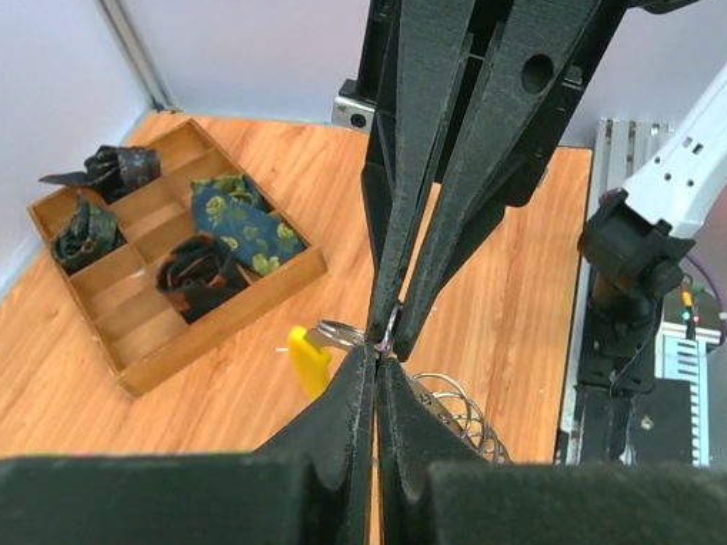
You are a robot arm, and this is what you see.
> Of pixel column 409, row 191 and pixel column 683, row 113, which sits deeper in the scene? Answer in JSON.
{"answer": "pixel column 683, row 113"}
> Is pixel column 509, row 430 nearer the camera than pixel column 29, row 288, or is it the reverse? Answer in JSON.
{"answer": "pixel column 509, row 430"}
> Looking at this photo, what's the depth of pixel column 407, row 36? Give it in centimeters. Answer in JSON.
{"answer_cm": 14.0}
> Could you estimate how far pixel column 64, row 530 is from the camera? Give it in centimeters. Answer in JSON.
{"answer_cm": 3.1}
> What's the camera's distance to pixel column 399, row 304? Give it in centimeters. Answer in JSON.
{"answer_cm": 14.9}
